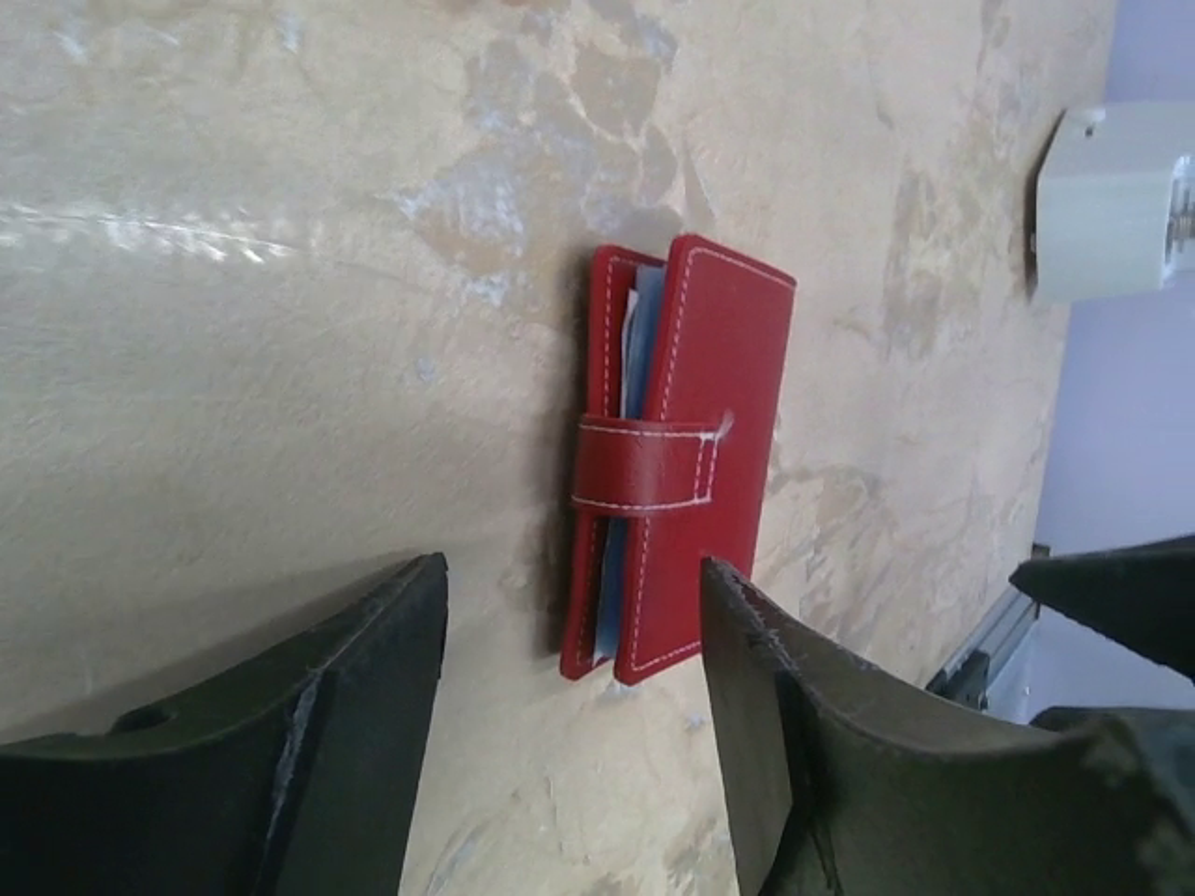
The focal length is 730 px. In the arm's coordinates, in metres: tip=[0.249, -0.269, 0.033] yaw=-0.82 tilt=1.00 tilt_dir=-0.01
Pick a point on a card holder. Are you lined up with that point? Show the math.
Card holder: at (682, 471)
Spot straight below the gripper: (495, 548)
Error right in the picture ≈ 0.036 m
Error up in the picture ≈ 0.016 m
Picture right, in the arm's axes = (cos(yaw), sin(yaw)) = (cos(-0.82), sin(-0.82)) = (0.682, -0.731)
Picture up, in the arm's axes = (-sin(yaw), cos(yaw)) = (0.731, 0.682)
Move = error right × picture right + error up × picture up = 0.036 × (0.682, -0.731) + 0.016 × (0.731, 0.682) = (0.036, -0.015) m
Goal = tip + move = (0.249, -0.269) + (0.036, -0.015) = (0.285, -0.284) m
Distance to move = √(0.036² + (-0.015)²) = 0.039 m
Lined up (within 0.02 m)? 0.039 ≥ 0.02, so no
